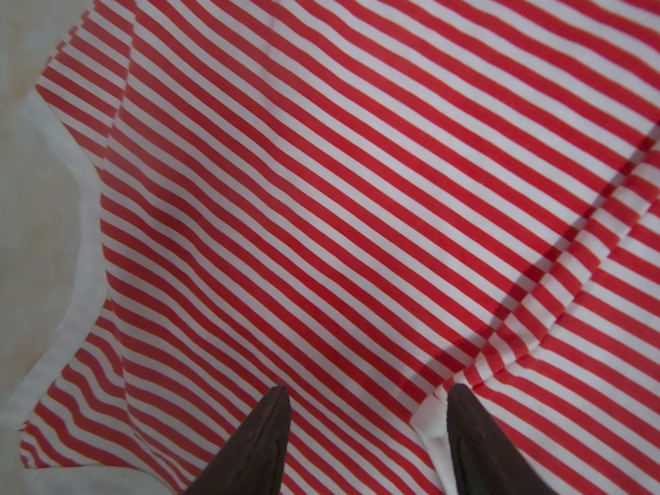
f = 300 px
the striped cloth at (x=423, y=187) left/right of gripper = right
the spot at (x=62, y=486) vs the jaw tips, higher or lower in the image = lower
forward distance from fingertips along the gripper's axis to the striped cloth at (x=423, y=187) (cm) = 5.4
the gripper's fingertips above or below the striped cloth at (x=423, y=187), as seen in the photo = below
